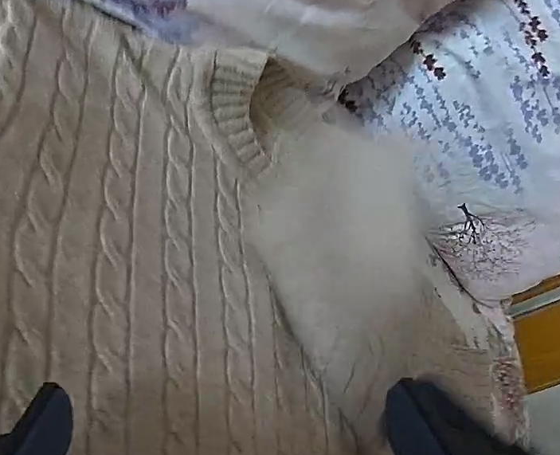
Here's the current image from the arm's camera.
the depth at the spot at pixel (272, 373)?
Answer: 0.20 m
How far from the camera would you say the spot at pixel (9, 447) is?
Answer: 0.08 m
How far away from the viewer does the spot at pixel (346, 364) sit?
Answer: 0.25 m
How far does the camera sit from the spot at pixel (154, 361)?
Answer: 0.15 m
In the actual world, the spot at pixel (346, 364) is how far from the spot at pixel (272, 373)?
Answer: 0.06 m
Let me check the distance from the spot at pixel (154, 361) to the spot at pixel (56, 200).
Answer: 0.06 m
